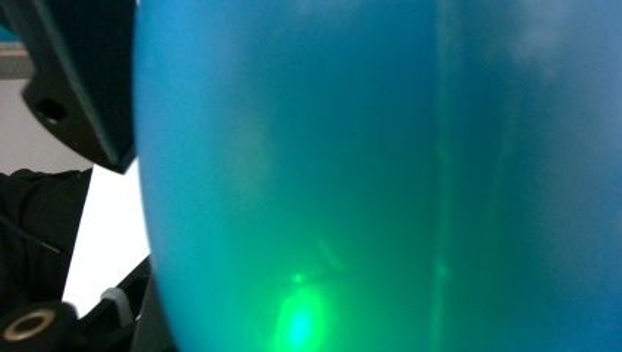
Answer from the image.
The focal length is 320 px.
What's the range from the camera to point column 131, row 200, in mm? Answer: around 220 mm
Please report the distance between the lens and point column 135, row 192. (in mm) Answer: around 223 mm
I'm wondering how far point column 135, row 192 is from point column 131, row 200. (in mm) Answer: around 6 mm
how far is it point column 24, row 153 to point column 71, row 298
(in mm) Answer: around 886 mm
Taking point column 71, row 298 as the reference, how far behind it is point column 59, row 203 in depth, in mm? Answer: around 158 mm
